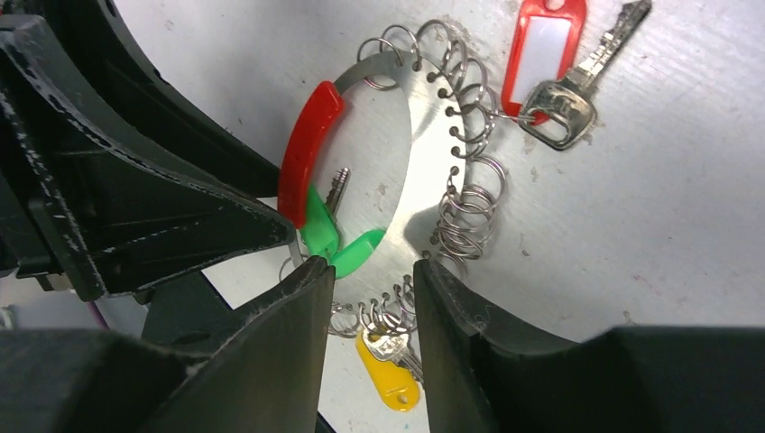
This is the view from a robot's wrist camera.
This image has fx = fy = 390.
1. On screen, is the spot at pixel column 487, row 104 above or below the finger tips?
Above.
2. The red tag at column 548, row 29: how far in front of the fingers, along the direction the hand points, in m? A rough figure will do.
0.06 meters.
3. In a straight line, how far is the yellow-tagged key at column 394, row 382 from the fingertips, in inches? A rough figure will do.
4 inches.
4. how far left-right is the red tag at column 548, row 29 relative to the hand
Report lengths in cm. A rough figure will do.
Right: 6 centimeters.
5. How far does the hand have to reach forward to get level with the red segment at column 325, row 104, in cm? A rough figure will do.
8 centimeters.
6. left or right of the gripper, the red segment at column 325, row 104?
Left.
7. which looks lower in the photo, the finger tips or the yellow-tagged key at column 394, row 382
The yellow-tagged key at column 394, row 382.
